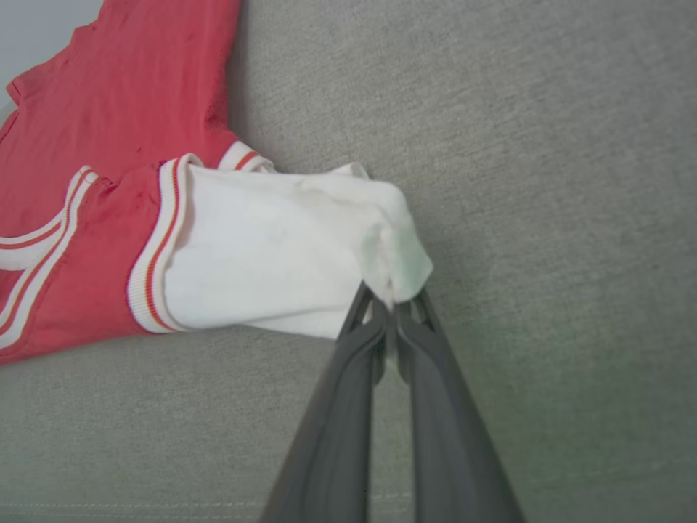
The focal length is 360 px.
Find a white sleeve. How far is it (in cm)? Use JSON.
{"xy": [288, 234], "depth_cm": 13.1}
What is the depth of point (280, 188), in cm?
13.6
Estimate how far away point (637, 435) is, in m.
0.10
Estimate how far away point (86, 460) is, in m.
0.18
